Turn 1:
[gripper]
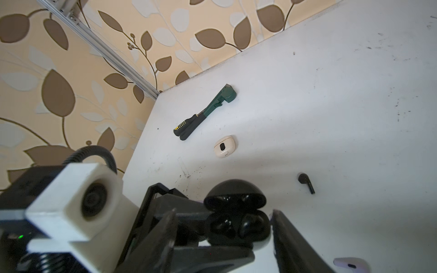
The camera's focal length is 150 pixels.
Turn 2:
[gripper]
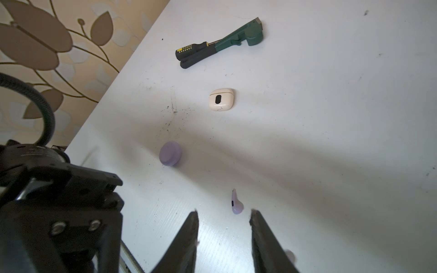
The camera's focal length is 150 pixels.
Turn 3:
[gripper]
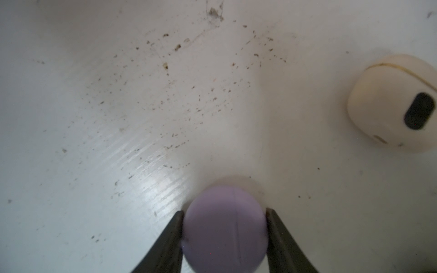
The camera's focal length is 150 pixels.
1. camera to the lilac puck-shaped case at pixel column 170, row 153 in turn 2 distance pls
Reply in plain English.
That's 307 mm.
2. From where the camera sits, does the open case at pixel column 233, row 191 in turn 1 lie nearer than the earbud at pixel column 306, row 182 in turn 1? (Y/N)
Y
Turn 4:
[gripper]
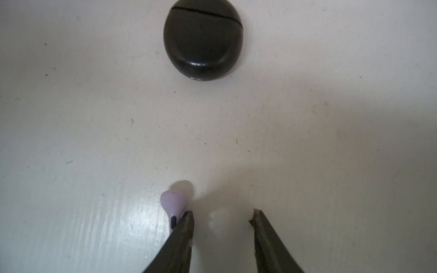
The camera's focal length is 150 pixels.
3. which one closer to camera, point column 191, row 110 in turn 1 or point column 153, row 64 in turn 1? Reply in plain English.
Point column 191, row 110 in turn 1 is closest.
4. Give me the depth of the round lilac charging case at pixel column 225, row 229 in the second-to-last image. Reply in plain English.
Somewhere near 80 mm.
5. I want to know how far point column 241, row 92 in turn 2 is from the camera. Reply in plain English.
It's roughly 324 mm from the lens.
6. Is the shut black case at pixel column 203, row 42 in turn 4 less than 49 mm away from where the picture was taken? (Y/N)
N
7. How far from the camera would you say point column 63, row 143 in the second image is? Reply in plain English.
Close to 540 mm.
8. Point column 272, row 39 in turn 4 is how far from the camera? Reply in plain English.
108 mm, roughly.
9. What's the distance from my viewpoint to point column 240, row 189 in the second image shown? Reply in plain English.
Depth: 253 mm.
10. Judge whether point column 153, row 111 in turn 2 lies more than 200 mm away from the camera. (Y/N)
Y
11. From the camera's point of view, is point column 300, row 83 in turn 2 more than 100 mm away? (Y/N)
Y
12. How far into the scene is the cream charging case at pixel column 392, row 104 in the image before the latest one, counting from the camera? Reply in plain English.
I'd say 82 mm.
